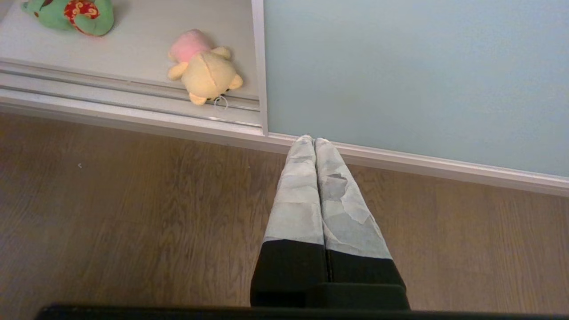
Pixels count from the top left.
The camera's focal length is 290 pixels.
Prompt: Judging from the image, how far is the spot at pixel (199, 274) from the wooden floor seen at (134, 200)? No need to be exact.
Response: 9 in

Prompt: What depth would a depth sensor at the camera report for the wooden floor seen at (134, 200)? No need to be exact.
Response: 27 in

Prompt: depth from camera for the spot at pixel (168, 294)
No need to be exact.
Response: 24 in

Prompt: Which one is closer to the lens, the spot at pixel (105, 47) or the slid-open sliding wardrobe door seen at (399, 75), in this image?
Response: the slid-open sliding wardrobe door seen at (399, 75)

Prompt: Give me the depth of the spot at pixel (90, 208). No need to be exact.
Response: 26 in

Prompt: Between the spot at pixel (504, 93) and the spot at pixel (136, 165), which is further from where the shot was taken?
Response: the spot at pixel (136, 165)

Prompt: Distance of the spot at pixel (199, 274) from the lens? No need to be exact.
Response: 25 in

